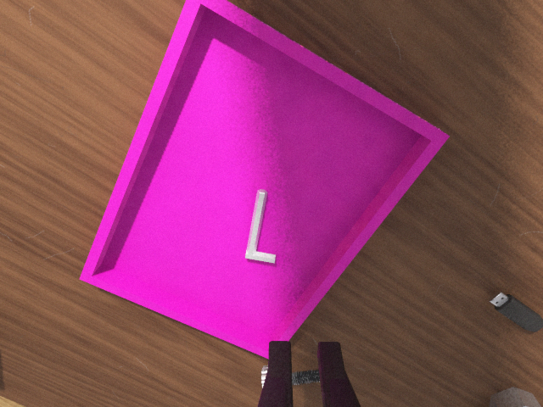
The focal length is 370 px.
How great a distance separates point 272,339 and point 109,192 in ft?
0.405

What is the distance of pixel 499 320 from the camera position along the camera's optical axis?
21.4 centimetres

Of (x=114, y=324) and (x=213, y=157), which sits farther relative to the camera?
(x=114, y=324)

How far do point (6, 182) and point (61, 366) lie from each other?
13.4 centimetres

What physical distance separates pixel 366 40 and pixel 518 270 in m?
0.148

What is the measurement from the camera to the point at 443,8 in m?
0.146

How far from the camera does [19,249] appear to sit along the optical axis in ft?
0.674

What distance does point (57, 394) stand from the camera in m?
0.259

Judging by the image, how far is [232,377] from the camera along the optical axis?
0.244m

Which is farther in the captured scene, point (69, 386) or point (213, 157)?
point (69, 386)

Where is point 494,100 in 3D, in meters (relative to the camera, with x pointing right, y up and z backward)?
(0.098, 0.045, -0.160)

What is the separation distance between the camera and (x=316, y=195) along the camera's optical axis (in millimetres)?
180

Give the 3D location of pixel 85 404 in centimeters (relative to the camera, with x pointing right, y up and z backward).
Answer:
(-13.4, -14.5, -26.3)

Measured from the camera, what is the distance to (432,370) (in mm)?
234

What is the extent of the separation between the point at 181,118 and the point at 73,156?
0.198 ft

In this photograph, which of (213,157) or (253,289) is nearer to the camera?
(213,157)

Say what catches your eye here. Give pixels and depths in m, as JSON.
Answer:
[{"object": "plug", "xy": [517, 311], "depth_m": 0.202}, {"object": "tray", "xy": [238, 147], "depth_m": 0.171}, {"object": "hex key", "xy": [256, 230], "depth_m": 0.185}]

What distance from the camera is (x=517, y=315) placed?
0.203m
